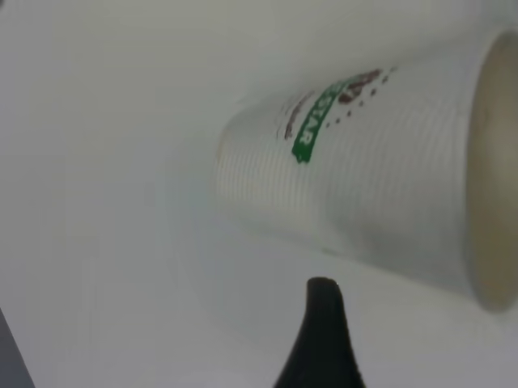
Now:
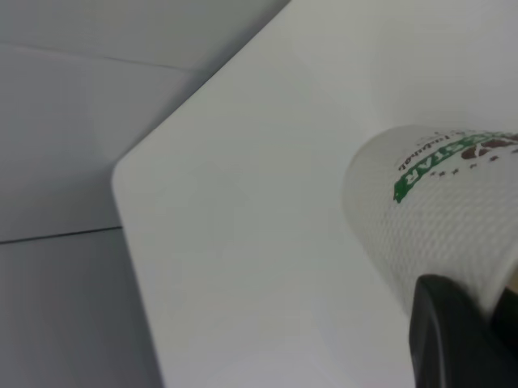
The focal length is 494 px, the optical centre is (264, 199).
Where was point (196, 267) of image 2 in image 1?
[26, 243]
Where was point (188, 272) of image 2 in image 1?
[20, 249]
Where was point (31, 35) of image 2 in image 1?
out of view
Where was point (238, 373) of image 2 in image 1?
[82, 352]
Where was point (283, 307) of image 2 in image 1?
[111, 276]
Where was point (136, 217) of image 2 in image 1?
out of view
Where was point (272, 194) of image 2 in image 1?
[81, 152]
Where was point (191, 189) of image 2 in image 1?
[7, 156]
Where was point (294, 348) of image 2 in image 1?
[127, 319]
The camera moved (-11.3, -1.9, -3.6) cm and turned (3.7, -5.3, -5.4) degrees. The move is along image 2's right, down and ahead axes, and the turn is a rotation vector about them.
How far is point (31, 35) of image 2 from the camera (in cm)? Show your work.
Match in image 1: out of view, so can't triangulate
Estimated depth: about 38.8 cm
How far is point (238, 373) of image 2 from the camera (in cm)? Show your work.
Match in image 1: (82, 352)
Lens distortion: small
Without the rotation = (82, 352) rotated by (-3.7, 5.3, 5.4) degrees = (114, 367)
Shift in x = 114 - 238 = -124 px
Pixels from centre = 114 - 264 = -150 px
Depth = (focal length * move right - pixels from centre * move ahead) / shift = (494 * (-11.3) - (-150) * (-3.6)) / (-124) = (-5582.2 - 540) / (-124) = -6122.2 / (-124) = 49.4 cm
